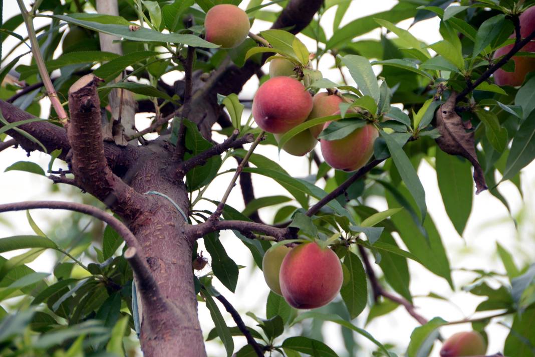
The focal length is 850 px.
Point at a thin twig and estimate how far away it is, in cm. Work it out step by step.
Pixel: (235, 177)
Endpoints: (212, 219), (262, 130)
Apparent size = sqrt((262 - 212)**2 + (219 - 130)**2) = 102 px
True size ~ 9.6 cm
Distance = focal length * true size / apparent size = 850 * 9.6 / 102 = 80.0 cm
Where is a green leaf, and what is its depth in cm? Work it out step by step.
Pixel: (125, 32)
Endpoints: (53, 15), (217, 45)
Apparent size = sqrt((217 - 53)**2 + (45 - 15)**2) = 167 px
True size ~ 15.8 cm
Distance = focal length * true size / apparent size = 850 * 15.8 / 167 = 80.4 cm
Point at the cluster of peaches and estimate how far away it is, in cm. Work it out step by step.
Pixel: (301, 108)
Endpoints: (262, 85), (366, 162)
Apparent size = sqrt((366 - 262)**2 + (162 - 85)**2) = 129 px
True size ~ 12.5 cm
Distance = focal length * true size / apparent size = 850 * 12.5 / 129 = 82.4 cm
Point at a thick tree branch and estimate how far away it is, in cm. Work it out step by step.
Pixel: (94, 151)
Endpoints: (72, 85), (122, 215)
Apparent size = sqrt((122 - 72)**2 + (215 - 85)**2) = 139 px
True size ~ 12.4 cm
Distance = focal length * true size / apparent size = 850 * 12.4 / 139 = 75.8 cm
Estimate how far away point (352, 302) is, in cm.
90.3
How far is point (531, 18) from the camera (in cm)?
88.0
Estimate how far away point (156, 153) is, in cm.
91.0
